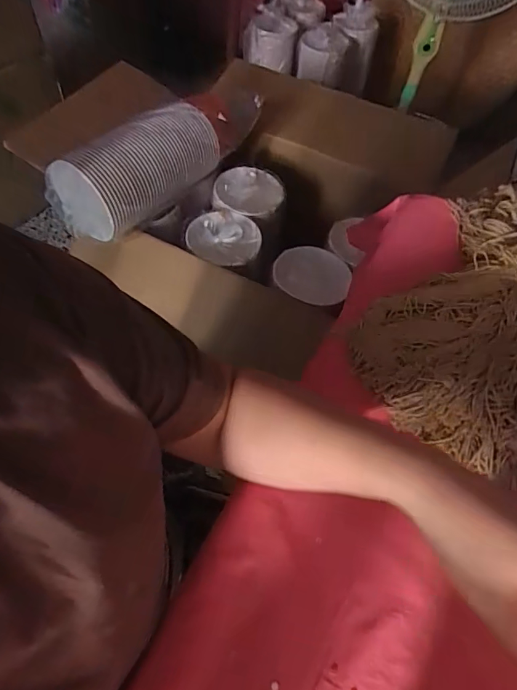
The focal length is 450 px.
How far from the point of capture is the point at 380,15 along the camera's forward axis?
1.64m

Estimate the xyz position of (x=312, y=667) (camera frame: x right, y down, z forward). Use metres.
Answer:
(0.039, 0.234, 0.328)

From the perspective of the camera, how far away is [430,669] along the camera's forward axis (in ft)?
1.09

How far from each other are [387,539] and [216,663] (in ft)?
0.53

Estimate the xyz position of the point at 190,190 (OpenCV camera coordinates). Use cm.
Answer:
(-16.5, -37.5, 109.7)

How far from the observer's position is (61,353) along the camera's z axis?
23.7 centimetres

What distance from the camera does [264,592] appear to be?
0.35m

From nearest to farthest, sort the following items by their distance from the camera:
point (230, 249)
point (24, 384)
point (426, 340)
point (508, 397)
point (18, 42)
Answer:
point (24, 384), point (508, 397), point (426, 340), point (230, 249), point (18, 42)

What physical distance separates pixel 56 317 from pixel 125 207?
75.0cm

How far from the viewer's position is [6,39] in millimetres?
1532

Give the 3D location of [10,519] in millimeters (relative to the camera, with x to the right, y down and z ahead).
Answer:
(-122, 86, 223)

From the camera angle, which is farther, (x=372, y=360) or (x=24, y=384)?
(x=372, y=360)

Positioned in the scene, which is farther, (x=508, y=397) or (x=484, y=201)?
(x=484, y=201)

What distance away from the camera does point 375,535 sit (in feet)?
1.24

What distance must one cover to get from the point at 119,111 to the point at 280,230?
54.4cm

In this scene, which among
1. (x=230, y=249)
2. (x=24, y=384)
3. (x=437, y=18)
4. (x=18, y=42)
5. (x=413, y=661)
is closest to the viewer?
(x=24, y=384)

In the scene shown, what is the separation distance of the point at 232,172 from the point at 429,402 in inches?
33.63

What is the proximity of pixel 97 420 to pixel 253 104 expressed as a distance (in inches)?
36.46

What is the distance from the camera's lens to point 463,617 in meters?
0.35

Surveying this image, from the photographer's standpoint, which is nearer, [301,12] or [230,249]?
[230,249]

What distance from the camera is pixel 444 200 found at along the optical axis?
617 millimetres

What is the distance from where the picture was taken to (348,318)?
0.51 m

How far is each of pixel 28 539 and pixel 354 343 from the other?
13.57 inches
